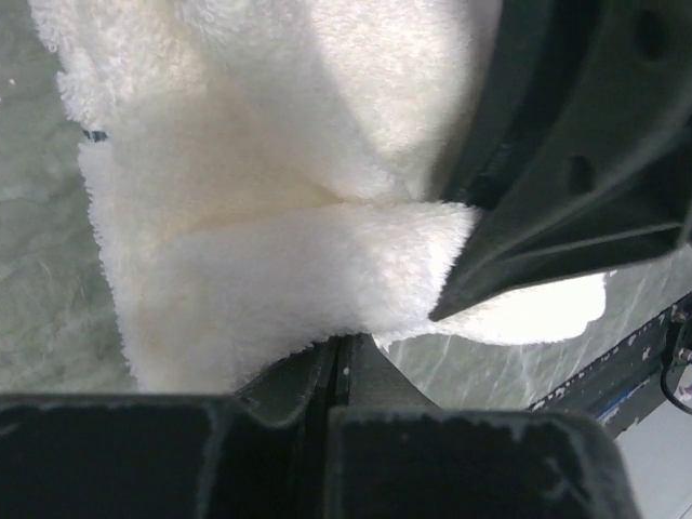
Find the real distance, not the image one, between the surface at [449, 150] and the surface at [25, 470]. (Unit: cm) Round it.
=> about 13 centimeters
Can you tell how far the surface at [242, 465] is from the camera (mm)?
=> about 39 millimeters
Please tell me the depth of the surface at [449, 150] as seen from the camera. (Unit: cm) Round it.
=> about 14 centimeters
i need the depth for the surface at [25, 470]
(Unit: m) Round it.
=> about 0.03 meters
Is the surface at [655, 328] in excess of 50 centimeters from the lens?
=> nope
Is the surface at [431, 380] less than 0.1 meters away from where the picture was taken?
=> nope
